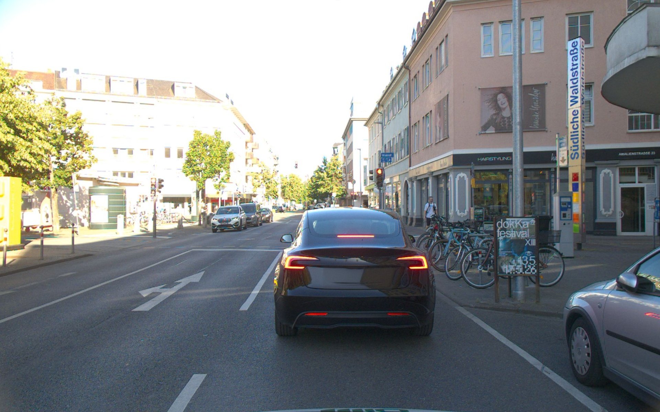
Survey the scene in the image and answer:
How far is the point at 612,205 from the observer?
25119mm

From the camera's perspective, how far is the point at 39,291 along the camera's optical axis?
10600mm

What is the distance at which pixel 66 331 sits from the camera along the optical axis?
683 centimetres

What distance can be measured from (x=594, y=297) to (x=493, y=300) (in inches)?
157

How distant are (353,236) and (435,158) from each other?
86.0 feet

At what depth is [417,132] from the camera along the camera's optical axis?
121 feet

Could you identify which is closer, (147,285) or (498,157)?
(147,285)

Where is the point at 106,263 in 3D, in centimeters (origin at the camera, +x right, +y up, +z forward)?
(-649, -166, 1574)

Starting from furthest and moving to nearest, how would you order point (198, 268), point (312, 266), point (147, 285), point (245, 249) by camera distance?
1. point (245, 249)
2. point (198, 268)
3. point (147, 285)
4. point (312, 266)

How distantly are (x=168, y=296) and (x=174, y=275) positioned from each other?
117 inches

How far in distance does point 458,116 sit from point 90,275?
63.8 ft

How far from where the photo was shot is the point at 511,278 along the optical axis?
8981 mm

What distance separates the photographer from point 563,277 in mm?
9896

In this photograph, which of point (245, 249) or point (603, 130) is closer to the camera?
point (245, 249)

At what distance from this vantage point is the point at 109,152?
77998mm

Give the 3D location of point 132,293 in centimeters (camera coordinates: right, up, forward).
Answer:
(-361, -155, 989)

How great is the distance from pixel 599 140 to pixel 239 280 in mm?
20287

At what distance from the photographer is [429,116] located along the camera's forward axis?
108 ft

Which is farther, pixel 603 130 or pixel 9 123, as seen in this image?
pixel 603 130

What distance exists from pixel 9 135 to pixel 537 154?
22.1 metres

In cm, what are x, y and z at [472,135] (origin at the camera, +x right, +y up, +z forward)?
(670, 315, 2717)

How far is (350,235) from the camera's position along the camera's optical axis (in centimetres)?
611

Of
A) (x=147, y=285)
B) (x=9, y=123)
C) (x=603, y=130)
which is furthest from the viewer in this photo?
(x=603, y=130)
